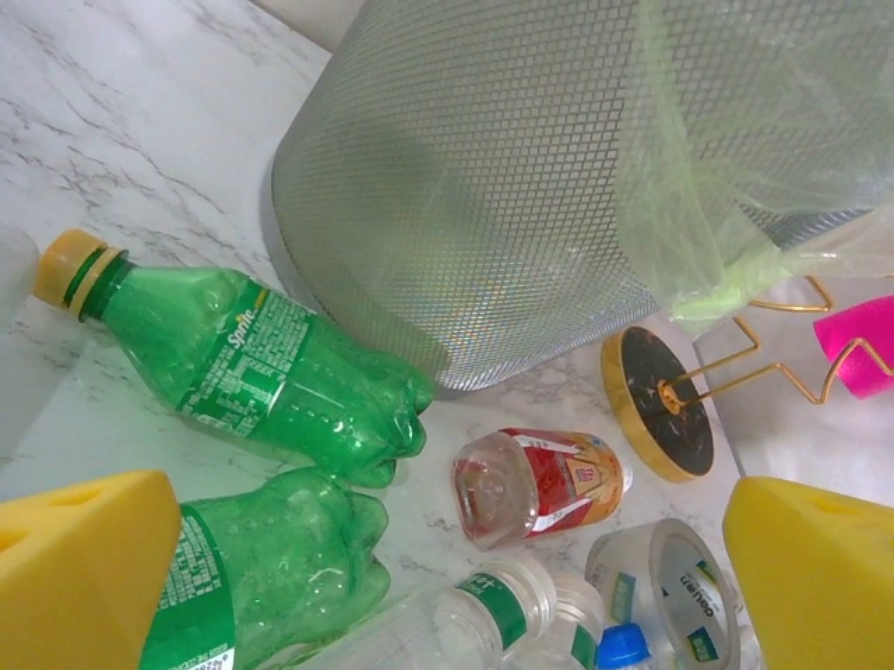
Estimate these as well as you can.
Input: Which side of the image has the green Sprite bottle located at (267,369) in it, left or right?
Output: Left
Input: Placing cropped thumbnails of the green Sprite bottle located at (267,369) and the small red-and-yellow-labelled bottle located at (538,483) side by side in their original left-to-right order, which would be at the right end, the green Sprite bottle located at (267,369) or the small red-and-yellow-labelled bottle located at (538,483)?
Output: The small red-and-yellow-labelled bottle
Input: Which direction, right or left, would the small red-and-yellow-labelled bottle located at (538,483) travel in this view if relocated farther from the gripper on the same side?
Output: Right
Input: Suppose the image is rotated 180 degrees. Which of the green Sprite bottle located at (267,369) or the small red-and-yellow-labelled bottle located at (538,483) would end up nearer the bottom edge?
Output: The green Sprite bottle
